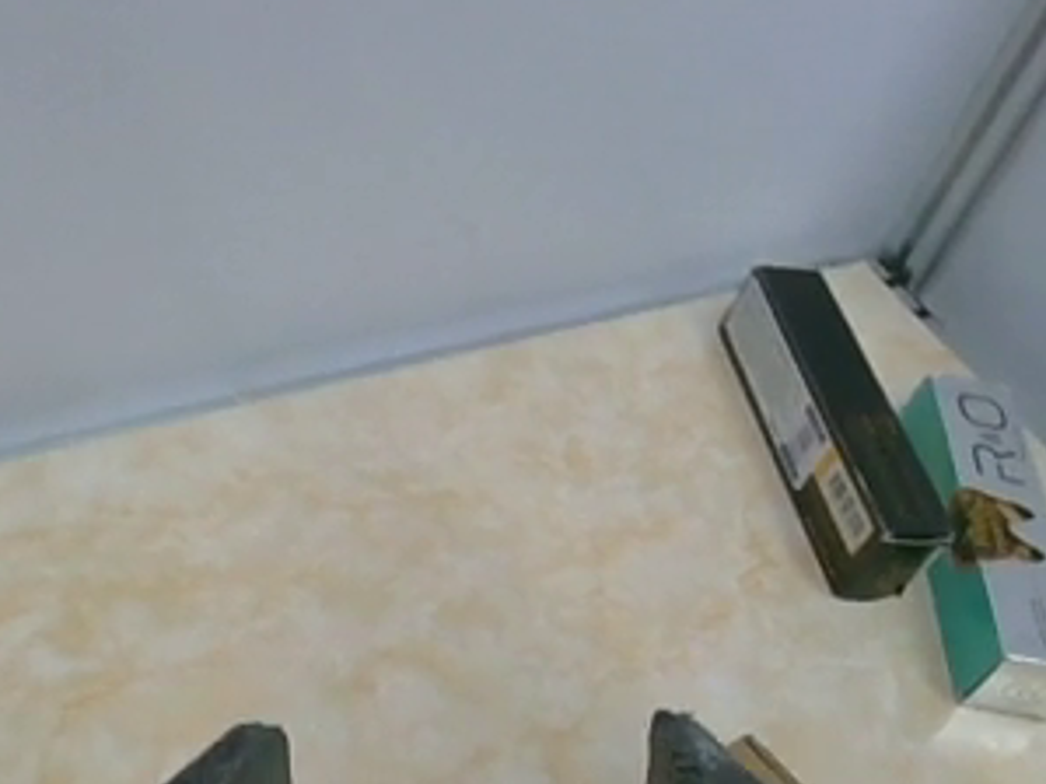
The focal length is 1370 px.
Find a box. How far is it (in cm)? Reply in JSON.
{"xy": [869, 505], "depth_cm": 63.0}
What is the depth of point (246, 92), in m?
0.526
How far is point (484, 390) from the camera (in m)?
0.683
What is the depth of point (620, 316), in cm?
75.4
